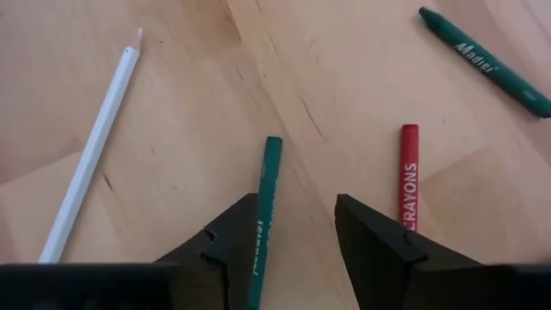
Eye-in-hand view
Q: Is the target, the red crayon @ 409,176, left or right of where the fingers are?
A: The red crayon @ 409,176? right.
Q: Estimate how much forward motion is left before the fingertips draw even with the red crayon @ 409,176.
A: About 26 millimeters, forward only.
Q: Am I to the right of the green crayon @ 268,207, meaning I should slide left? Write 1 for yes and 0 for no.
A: 1
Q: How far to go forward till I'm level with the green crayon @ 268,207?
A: It's 15 millimeters.
